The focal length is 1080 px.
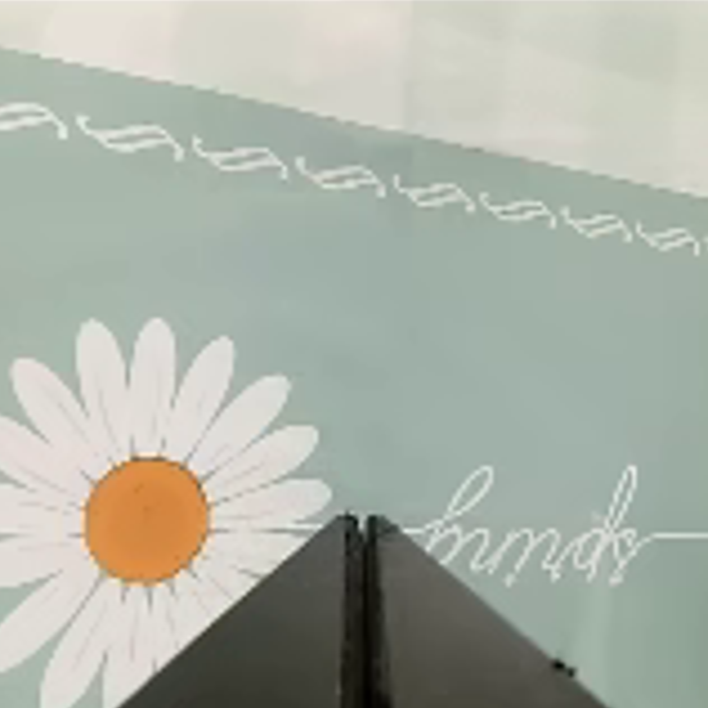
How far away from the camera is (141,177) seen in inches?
12.92

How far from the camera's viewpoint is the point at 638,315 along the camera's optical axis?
1.347ft

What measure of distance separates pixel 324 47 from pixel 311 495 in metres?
0.147

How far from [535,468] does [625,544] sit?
0.169 ft

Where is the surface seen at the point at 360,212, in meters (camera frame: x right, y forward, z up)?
(0.002, 0.360, 0.047)

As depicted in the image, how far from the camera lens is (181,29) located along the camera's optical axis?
0.334 metres

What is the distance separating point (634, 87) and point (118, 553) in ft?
0.841

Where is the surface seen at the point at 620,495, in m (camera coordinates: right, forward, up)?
(0.101, 0.405, -0.054)

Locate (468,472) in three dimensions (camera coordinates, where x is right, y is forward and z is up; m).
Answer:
(0.040, 0.376, -0.042)

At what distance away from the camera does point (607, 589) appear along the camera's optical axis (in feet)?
1.318

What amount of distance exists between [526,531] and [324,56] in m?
0.179

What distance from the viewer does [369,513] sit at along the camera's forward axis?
1.176 feet

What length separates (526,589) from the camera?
1.265 feet

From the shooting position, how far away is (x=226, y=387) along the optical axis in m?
0.338

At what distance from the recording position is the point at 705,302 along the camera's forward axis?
1.396 feet

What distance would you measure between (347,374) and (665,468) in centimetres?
14.1

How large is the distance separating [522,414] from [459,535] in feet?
0.163

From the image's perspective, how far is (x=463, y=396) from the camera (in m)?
0.376
